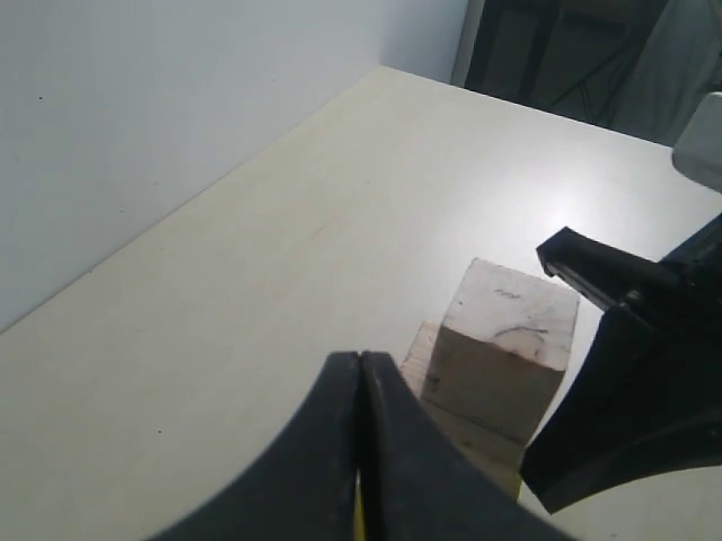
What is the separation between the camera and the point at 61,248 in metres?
0.468

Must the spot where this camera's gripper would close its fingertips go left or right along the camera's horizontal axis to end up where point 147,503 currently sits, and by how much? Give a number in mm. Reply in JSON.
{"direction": "left", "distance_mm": 134}

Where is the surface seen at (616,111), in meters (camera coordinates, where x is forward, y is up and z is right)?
(2.131, 0.512, 0.980)

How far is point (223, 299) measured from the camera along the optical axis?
49.3 cm

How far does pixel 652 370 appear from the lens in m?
0.173

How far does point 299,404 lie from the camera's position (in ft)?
1.368

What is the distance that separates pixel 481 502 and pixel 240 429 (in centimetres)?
35.8

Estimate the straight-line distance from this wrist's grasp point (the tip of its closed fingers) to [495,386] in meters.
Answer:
0.078

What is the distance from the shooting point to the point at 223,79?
0.583 meters

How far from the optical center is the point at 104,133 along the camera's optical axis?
465mm

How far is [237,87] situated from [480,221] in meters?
0.306

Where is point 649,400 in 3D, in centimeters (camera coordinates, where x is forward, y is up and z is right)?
(17.3, -4.8, 8.9)

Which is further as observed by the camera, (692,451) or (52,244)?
(52,244)

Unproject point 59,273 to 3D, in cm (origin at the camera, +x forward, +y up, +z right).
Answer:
(47.6, -2.4, -25.5)

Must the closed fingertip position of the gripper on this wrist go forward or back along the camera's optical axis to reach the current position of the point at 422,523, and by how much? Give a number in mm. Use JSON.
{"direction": "back", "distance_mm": 59}

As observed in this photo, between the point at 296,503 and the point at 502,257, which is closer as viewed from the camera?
the point at 296,503

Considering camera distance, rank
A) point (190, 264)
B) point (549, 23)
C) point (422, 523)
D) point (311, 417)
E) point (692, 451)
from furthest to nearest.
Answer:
point (549, 23), point (190, 264), point (692, 451), point (311, 417), point (422, 523)

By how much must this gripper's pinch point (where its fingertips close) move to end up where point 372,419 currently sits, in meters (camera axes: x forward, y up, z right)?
(-0.030, 0.004, 0.001)

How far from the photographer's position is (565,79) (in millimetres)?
2675

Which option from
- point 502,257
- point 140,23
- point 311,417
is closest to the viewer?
point 311,417

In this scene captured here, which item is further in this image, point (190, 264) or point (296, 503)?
point (190, 264)

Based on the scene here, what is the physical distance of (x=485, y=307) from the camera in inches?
7.31

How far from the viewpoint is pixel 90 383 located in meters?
0.414

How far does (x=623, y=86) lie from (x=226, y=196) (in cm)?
193.0

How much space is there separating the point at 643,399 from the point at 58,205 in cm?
43.7

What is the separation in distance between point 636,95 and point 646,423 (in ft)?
7.095

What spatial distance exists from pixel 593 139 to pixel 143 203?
0.633 meters
